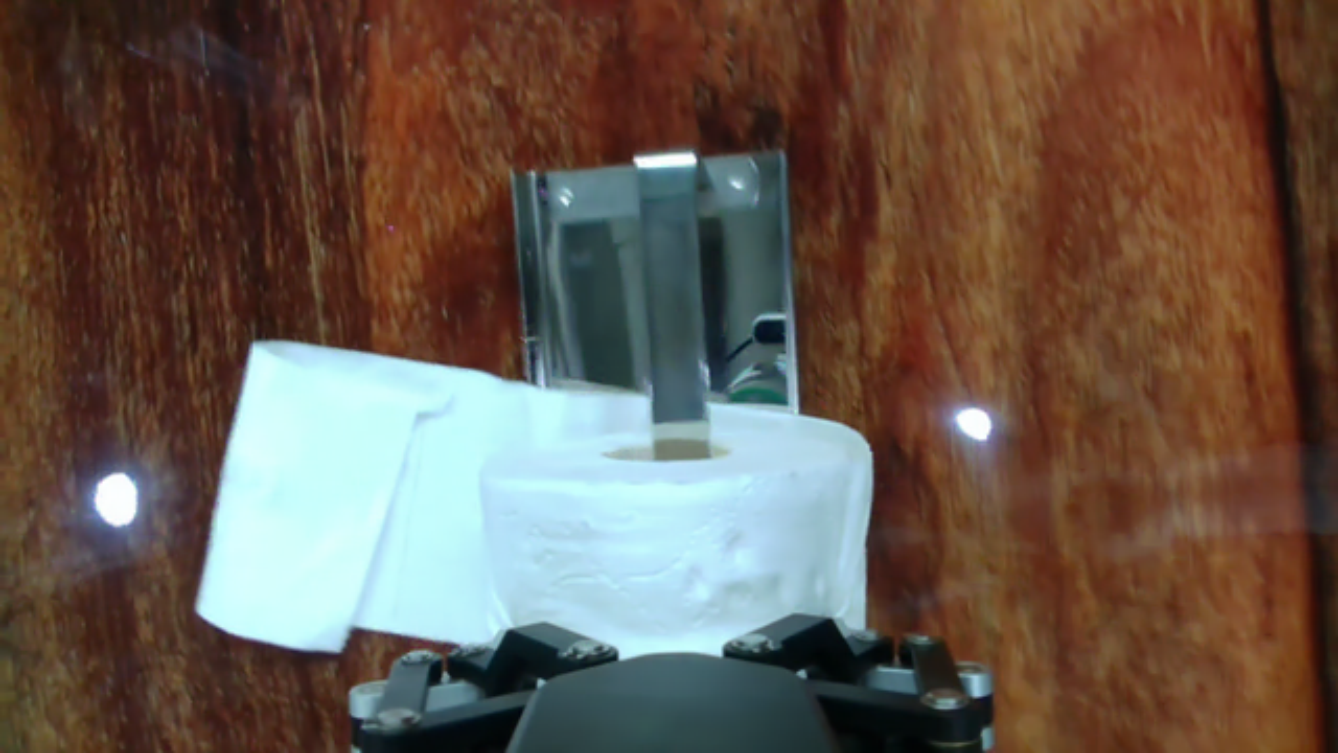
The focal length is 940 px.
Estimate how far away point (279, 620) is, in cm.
36.8
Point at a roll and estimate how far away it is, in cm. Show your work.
Position in the image: (674, 521)
Opposite edges: (484, 519), (866, 536)
Span in pixels = √((866 − 484)² + (536 − 519)²) = 382 px
Real span ≈ 9.5 cm
Distance from the camera = focal length × real span / span in pixels = 940 × 9.5 / 382 = 23.4 cm
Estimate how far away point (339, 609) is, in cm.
36.9
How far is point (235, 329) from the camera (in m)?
0.367
